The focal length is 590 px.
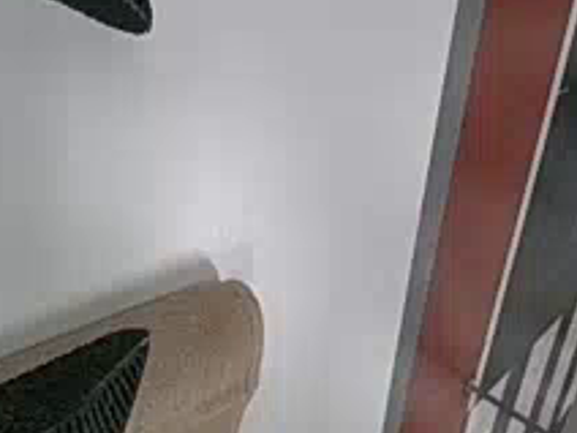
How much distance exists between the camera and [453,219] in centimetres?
250.6

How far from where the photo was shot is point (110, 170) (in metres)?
0.29

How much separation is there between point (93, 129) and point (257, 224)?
0.13 meters

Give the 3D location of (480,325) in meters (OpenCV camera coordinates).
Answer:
(1.098, 0.625, 3.285)

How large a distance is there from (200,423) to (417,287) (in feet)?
7.40

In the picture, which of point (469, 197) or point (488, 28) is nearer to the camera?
point (488, 28)

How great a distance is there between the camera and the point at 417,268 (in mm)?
2463

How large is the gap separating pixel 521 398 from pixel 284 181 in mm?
4800

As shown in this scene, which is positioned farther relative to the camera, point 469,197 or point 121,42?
point 469,197

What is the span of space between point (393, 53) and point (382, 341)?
284 millimetres

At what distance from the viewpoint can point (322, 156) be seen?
38.9cm

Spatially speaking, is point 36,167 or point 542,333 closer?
point 36,167

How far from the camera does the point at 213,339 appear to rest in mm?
346

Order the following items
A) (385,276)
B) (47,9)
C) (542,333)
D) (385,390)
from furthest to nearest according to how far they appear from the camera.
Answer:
(542,333), (385,390), (385,276), (47,9)

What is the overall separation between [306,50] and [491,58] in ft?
6.79

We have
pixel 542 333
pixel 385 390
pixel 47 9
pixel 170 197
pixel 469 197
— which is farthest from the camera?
pixel 542 333

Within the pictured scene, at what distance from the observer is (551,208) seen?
3.38 meters

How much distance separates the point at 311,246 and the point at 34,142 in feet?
0.68

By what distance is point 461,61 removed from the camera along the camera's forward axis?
203.7 cm

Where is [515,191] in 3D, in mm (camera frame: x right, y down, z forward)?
(1167, -123, 2893)

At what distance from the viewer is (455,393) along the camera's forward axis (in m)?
3.48

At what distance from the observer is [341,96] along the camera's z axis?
0.38 meters

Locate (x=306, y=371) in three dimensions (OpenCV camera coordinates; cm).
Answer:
(1.6, 12.4, 48.3)
